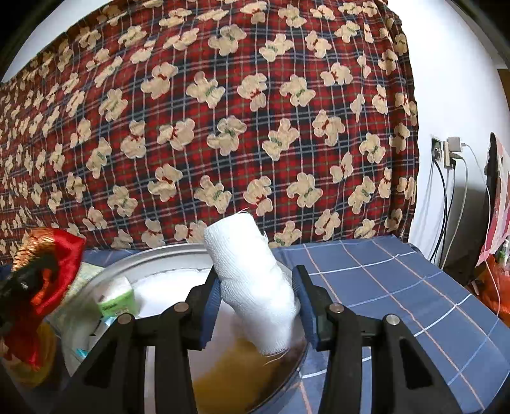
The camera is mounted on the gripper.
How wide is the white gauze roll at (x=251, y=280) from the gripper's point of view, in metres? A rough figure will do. Somewhere near 0.03m.
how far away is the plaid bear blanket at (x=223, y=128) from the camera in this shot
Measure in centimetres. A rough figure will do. Its depth is about 33cm.
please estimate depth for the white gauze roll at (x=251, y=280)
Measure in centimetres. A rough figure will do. 9cm.
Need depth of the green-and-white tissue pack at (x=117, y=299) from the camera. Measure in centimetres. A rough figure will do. It's about 16cm away.
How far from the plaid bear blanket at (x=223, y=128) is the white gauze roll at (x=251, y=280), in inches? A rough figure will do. Around 12in.
